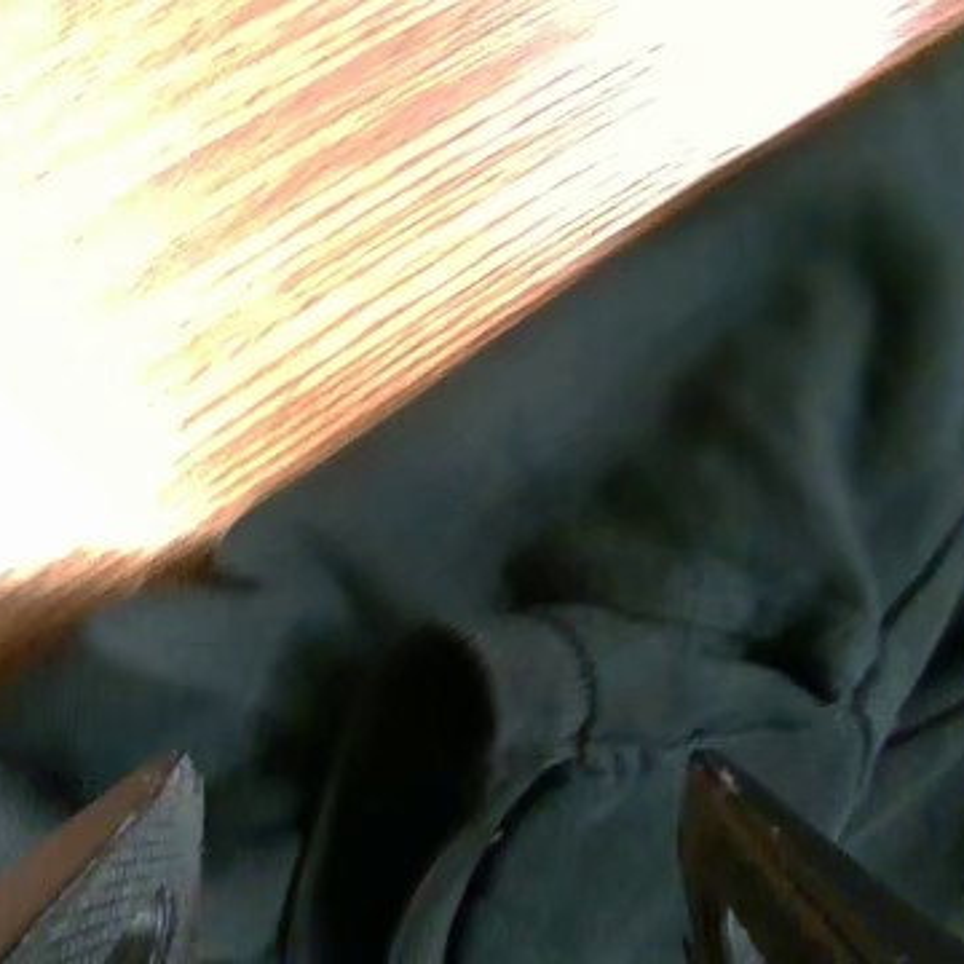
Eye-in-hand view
In your own frame, how far and which ways do you need to move to touch the fabric at (836, 518), in millimeters?
Answer: 67 right; 2 up; 60 forward
